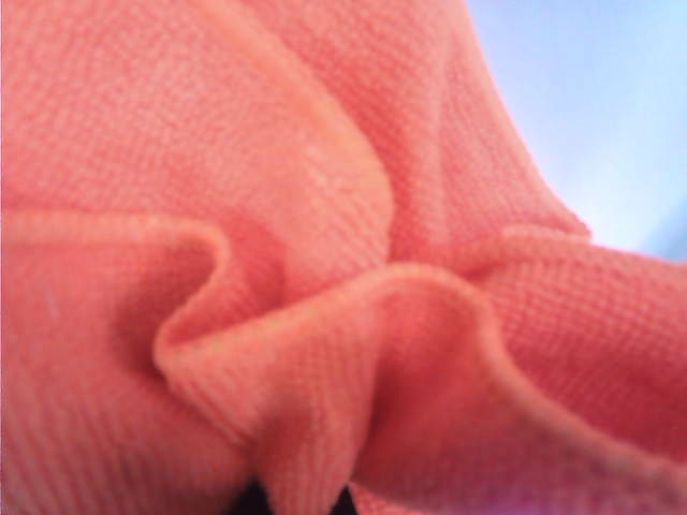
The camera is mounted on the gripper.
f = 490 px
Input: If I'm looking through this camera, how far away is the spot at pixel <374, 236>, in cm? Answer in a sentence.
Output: In camera coordinates, the spot at pixel <374, 236> has a depth of 8.9 centimetres.
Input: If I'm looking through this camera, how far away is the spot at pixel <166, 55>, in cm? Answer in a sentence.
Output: In camera coordinates, the spot at pixel <166, 55> has a depth of 8.7 centimetres.
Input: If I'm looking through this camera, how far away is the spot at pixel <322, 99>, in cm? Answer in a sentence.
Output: In camera coordinates, the spot at pixel <322, 99> has a depth of 8.9 centimetres.
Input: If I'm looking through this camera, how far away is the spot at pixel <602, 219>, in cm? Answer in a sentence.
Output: In camera coordinates, the spot at pixel <602, 219> has a depth of 12.5 centimetres.
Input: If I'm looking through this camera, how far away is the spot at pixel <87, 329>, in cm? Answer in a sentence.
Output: In camera coordinates, the spot at pixel <87, 329> has a depth of 7.9 centimetres.
